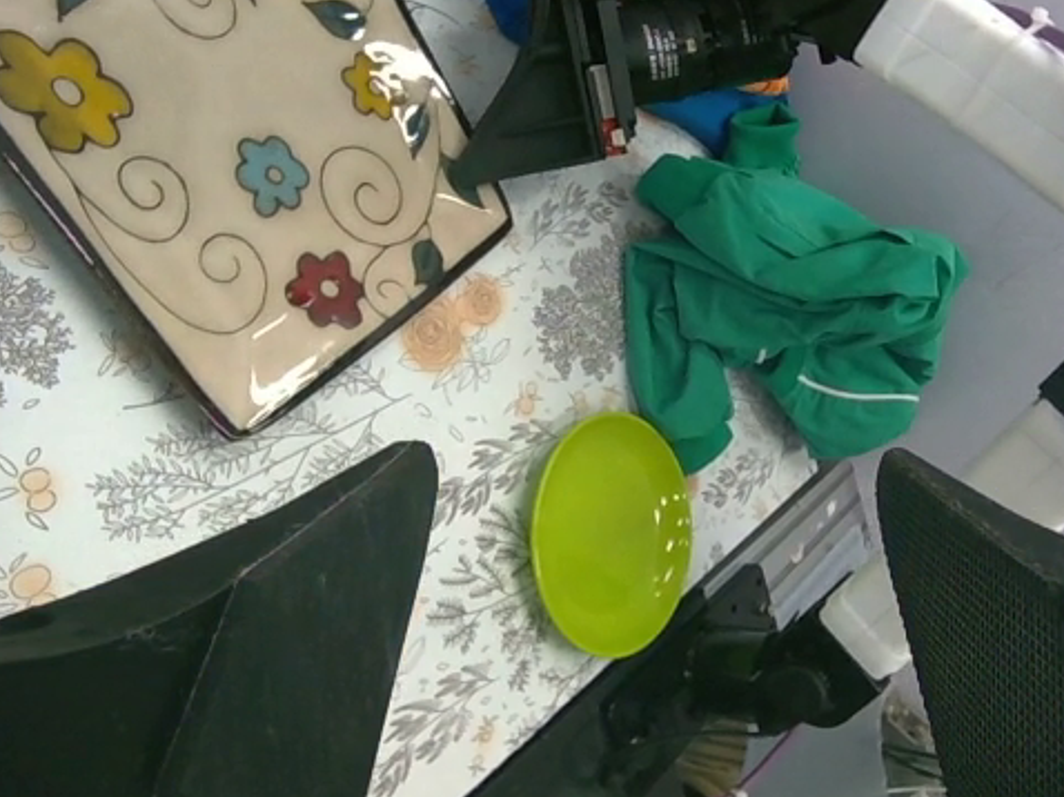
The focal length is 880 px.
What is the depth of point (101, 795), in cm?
6.3
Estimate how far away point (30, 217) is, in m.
0.330
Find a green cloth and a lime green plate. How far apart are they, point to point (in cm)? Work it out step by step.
Green cloth: at (798, 294), depth ~ 57.5 cm
Lime green plate: at (611, 533), depth ~ 55.7 cm
Difference across the image ~ 19.6 cm
Depth difference = 57.5 - 55.7 = 1.8 cm
Straight-line distance = sqrt(difference across the image**2 + depth difference**2) = sqrt(19.6**2 + 1.8**2) = 19.7 cm
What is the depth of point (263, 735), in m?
0.087
